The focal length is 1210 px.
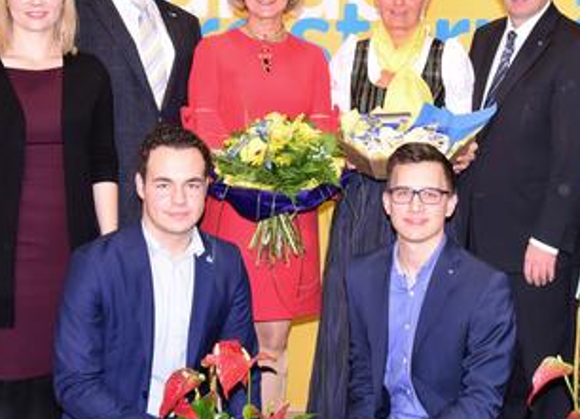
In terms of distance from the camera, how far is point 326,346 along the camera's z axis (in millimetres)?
3765

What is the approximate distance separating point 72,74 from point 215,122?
625mm

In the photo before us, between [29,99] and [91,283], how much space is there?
1.81 ft

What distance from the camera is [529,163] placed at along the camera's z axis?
3759 millimetres

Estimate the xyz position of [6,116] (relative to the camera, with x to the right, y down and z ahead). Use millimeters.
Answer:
(-755, -249, 3257)

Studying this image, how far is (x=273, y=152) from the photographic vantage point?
349cm

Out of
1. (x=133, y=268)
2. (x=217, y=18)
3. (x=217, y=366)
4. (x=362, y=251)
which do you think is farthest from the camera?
(x=217, y=18)

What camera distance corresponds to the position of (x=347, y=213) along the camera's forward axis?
386 centimetres

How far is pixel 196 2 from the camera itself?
5130mm

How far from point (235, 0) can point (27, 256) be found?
1.21 m

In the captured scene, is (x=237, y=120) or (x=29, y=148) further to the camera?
(x=237, y=120)

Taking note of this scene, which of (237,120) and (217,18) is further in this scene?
(217,18)

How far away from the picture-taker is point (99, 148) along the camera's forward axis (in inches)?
134

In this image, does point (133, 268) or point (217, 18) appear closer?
point (133, 268)

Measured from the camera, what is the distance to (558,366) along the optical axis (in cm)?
229

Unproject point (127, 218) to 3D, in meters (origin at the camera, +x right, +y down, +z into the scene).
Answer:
(-0.53, 0.03, 4.01)

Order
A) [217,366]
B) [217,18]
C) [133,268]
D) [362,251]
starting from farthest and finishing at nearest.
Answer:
[217,18], [362,251], [133,268], [217,366]

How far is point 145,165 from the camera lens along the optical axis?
10.4ft

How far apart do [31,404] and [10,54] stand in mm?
963

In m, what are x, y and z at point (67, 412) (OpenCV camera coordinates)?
(-0.57, 0.52, 3.20)

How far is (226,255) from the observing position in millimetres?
3292

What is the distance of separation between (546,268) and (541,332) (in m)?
0.22

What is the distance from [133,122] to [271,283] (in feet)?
2.29
